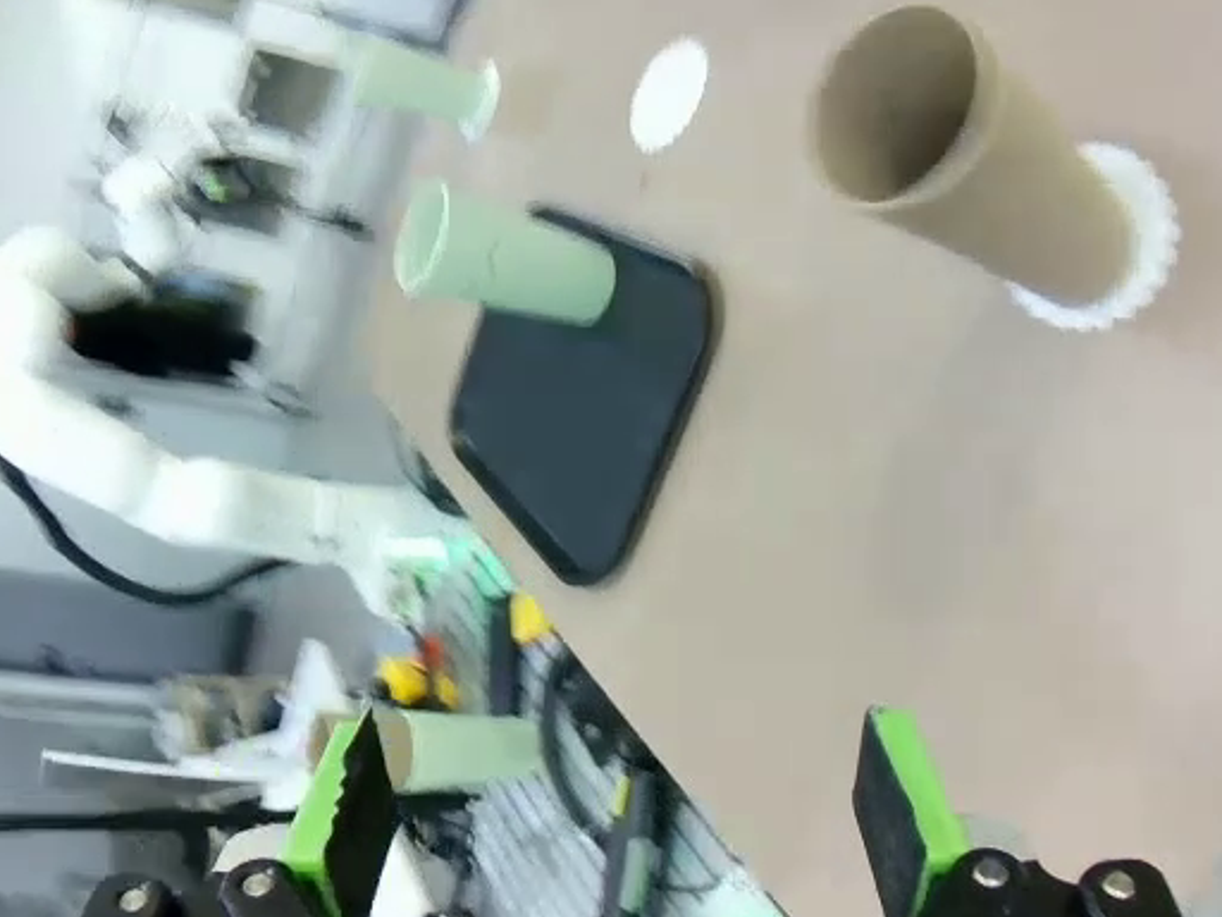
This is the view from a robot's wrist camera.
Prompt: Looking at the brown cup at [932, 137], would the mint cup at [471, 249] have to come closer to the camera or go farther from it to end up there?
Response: closer

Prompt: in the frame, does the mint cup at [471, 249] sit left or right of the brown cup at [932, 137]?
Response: left

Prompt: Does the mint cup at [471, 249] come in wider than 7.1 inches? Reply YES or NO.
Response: NO

